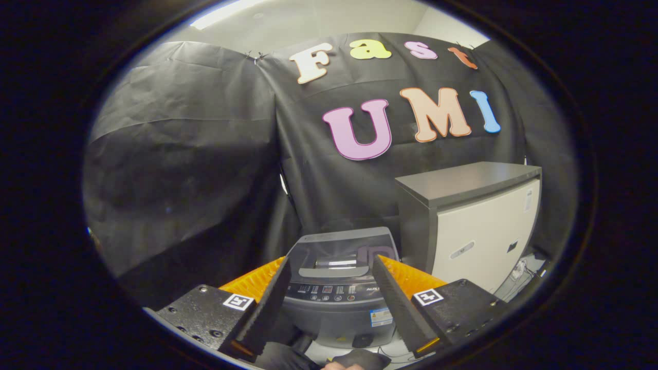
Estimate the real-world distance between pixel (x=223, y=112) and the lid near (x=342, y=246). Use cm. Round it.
~59 cm
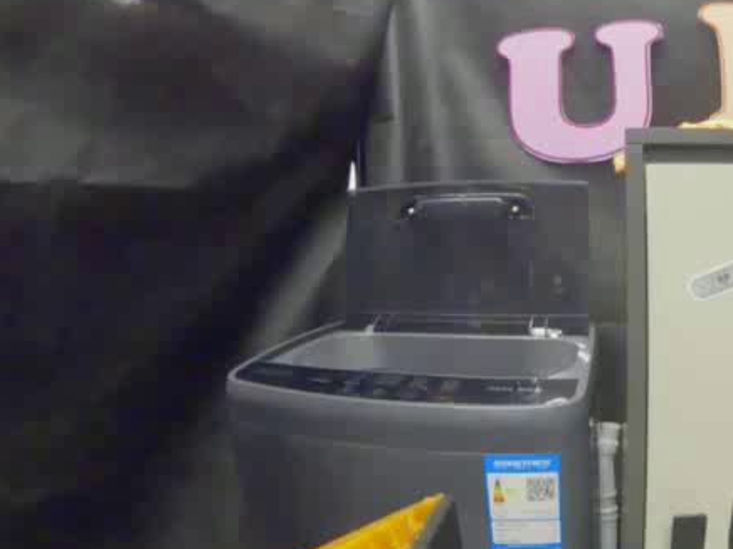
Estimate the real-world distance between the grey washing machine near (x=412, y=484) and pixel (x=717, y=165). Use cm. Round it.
~40 cm
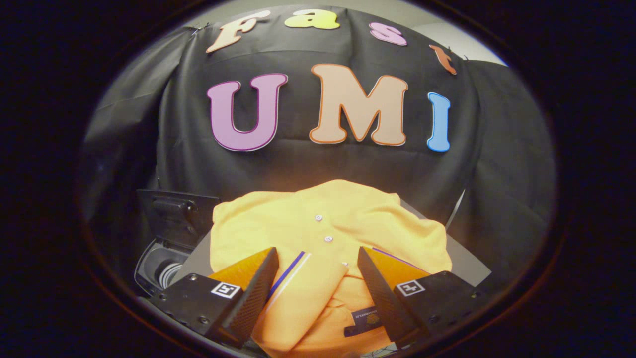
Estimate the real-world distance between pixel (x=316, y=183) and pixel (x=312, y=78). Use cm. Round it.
~40 cm
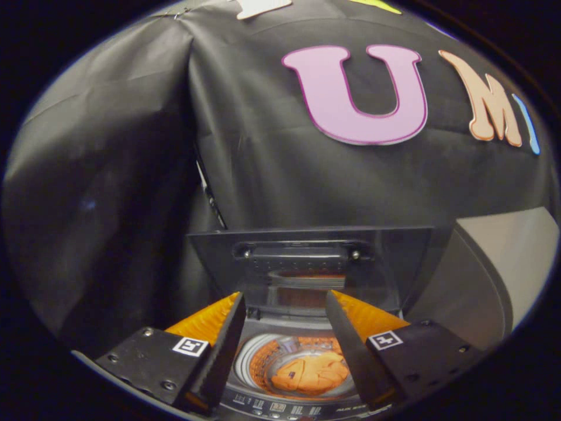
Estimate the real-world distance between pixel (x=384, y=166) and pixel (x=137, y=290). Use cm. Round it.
~58 cm
